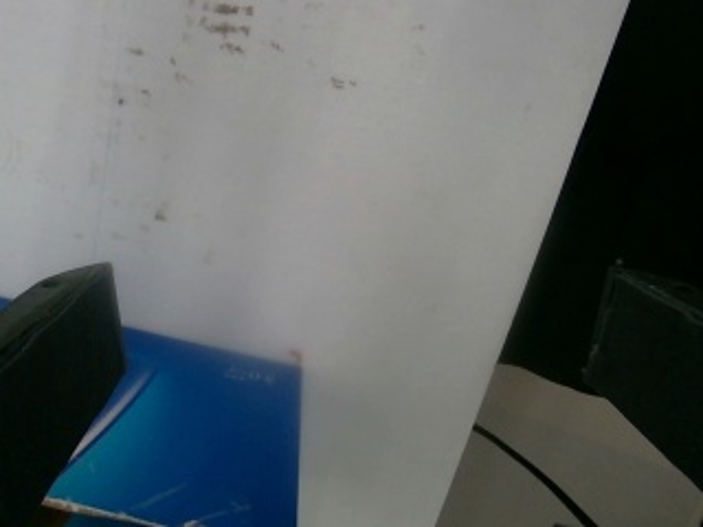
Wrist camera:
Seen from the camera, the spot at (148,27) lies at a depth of 11 inches.
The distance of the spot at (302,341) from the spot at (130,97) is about 8 inches.
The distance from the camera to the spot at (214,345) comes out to 13 inches.
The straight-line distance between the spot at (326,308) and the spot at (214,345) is 3 inches.
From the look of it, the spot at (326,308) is 13 inches from the camera.
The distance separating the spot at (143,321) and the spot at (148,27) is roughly 8 inches.
